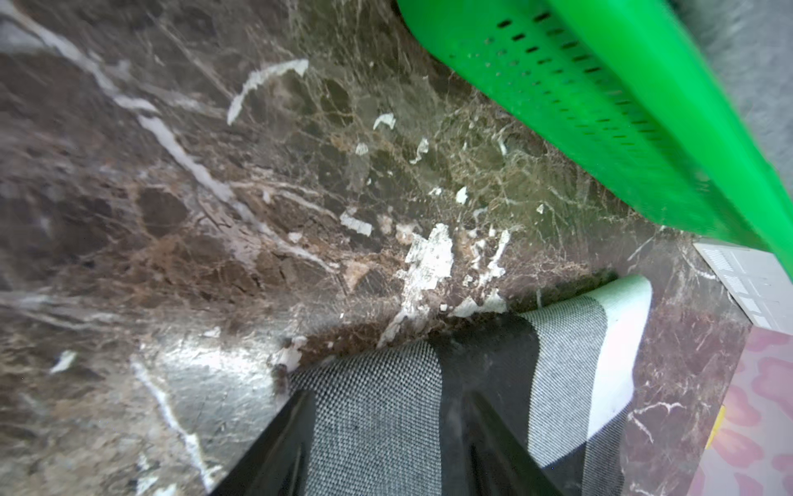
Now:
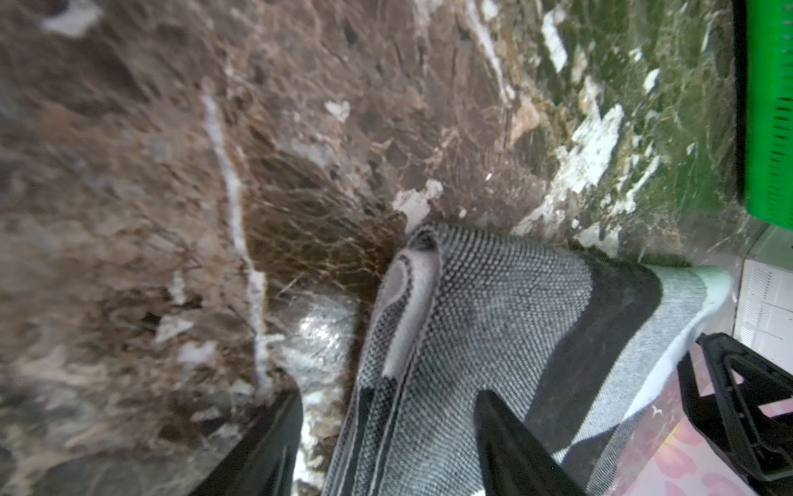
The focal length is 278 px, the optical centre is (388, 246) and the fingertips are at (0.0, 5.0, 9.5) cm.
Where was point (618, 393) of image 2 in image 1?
[557, 420]
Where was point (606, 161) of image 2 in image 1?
[450, 258]
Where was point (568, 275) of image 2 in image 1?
[411, 370]
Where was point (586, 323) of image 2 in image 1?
[453, 392]
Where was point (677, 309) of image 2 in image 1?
[569, 341]
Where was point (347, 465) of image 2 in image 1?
out of view
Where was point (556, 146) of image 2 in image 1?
[393, 272]
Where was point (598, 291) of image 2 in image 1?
[449, 369]
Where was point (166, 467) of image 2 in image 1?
out of view
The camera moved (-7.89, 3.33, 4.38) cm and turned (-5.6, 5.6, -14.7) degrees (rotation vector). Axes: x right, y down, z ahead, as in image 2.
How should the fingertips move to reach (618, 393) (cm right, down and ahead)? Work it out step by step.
Match in image 1: (557, 420)
Lens distortion: small
Without the rotation = (557, 420) rotated by (5.6, -5.6, 14.7) degrees = (473, 408)
Disparity in x = 473 - 618 = -145 px
Pixels from centre = 473 - 388 = 85 px
Depth = (focal length × move right - pixels from centre × move ahead) / disparity = (278 × (-7.89) - 85 × 4.38) / (-145) = (-2193.42 - 372.3) / (-145) = -2565.72 / (-145) = 17.7 cm
Right of the camera ≈ 14.7 cm
Down from the camera ≈ 8.8 cm
From the fingertips = (right, down, depth) - fingertips = (14.7, 8.8, 17.7) - (0.0, 5.0, 9.5) = (14.7, 3.8, 8.2) cm
Between the fingers? no
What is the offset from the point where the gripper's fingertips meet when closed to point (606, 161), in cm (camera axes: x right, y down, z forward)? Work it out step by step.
Match in image 1: (450, 258)
Lens distortion: small
Without the rotation = (450, 258) rotated by (5.6, -5.6, 14.7) degrees = (421, 243)
Disparity in x = 421 - 606 = -185 px
Pixels from centre = 421 - 388 = 33 px
Depth = (focal length × move right - pixels from centre × move ahead) / disparity = (278 × (-7.89) - 33 × 4.38) / (-185) = (-2193.42 - 144.54) / (-185) = -2337.96 / (-185) = 12.6 cm
Right of the camera ≈ 9.9 cm
Down from the camera ≈ -3.6 cm
From the fingertips = (right, down, depth) - fingertips = (9.9, -3.6, 12.6) - (0.0, 5.0, 9.5) = (9.9, -8.6, 3.1) cm
Between the fingers? no
